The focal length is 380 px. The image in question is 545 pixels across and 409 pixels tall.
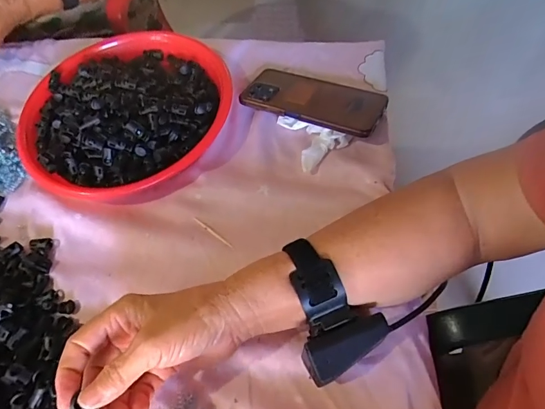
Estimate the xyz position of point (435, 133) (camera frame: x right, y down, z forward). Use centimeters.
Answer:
(77.5, -33.7, 181.9)

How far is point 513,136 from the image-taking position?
1.686 meters

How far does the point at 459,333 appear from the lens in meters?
0.348

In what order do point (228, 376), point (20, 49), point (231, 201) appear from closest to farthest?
point (228, 376)
point (231, 201)
point (20, 49)

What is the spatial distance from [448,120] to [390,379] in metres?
1.730

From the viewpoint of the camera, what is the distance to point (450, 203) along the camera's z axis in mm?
312

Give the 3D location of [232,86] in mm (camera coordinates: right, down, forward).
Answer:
(-50, -147, 475)

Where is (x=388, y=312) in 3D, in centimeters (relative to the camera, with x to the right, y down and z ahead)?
(10.2, 9.4, 33.7)

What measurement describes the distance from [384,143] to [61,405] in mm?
378

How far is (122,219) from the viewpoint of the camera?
401mm

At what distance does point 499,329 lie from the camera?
0.340 m

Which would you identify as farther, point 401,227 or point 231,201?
point 231,201

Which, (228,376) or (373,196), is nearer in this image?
(228,376)

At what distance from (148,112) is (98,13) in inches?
14.43

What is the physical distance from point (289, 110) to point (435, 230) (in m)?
0.214

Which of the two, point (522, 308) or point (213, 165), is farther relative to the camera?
point (213, 165)

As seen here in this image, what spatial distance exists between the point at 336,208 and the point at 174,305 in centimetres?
18.9

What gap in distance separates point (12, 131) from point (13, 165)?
0.073 m

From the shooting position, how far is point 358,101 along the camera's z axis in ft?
1.445

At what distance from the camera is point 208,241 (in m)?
0.382

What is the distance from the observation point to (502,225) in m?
0.299

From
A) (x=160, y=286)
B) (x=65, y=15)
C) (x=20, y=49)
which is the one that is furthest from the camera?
(x=65, y=15)

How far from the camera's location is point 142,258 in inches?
14.79
